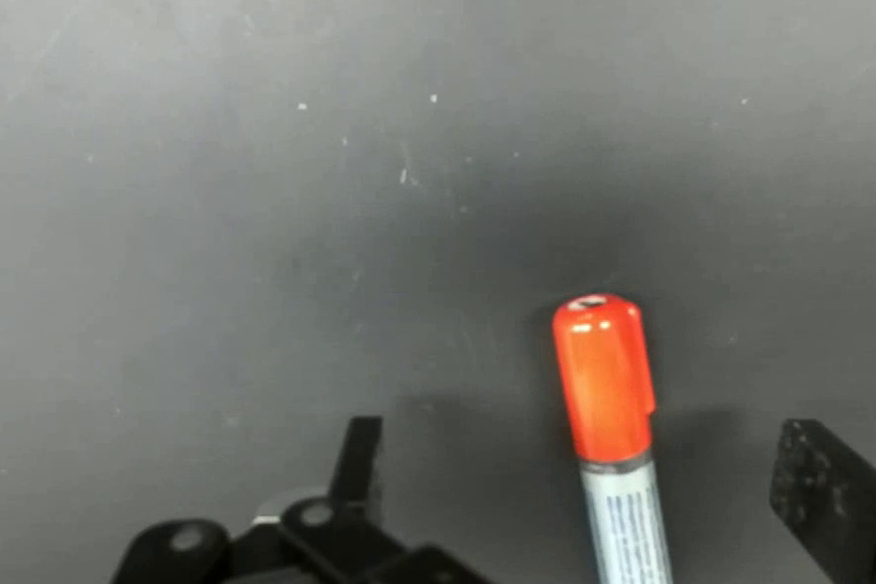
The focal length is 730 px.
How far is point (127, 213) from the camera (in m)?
0.174
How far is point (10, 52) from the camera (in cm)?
16.4
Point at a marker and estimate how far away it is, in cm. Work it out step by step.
Pixel: (600, 344)
Endpoints: (578, 457), (652, 444)
Size in pixels = √((652 − 578)² + (457 − 444)²) = 75 px
Real size ≈ 1.7 cm
Depth = focal length × real size ÷ size in pixels = 730 × 1.7 ÷ 75 = 16.5 cm
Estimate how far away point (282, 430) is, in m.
0.190
